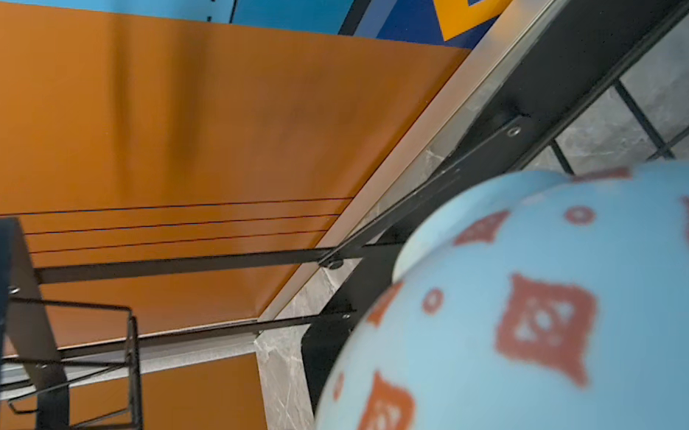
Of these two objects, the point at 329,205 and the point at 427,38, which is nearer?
the point at 427,38

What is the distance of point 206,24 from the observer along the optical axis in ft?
0.831

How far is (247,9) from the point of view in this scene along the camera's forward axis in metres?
0.252

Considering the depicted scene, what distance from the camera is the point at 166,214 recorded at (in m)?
0.426

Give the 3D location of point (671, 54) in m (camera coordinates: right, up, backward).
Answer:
(0.114, 0.053, -0.175)

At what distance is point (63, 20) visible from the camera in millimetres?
228

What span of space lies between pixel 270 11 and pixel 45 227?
266mm

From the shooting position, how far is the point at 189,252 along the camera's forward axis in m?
0.506

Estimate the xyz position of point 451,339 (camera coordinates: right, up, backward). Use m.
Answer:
(0.013, -0.014, -0.063)

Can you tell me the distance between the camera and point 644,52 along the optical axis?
183 millimetres

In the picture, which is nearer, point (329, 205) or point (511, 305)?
point (511, 305)

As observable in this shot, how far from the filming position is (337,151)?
1.334 feet

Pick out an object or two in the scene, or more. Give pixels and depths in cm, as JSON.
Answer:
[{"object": "pale green patterned bowl", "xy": [626, 358], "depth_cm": 5.2}]

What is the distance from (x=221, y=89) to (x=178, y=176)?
10.3 centimetres

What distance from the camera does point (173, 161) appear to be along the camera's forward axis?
14.04 inches

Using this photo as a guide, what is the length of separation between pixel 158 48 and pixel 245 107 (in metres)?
0.075

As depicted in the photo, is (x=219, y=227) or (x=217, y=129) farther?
(x=219, y=227)

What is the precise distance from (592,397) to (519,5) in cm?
27.8
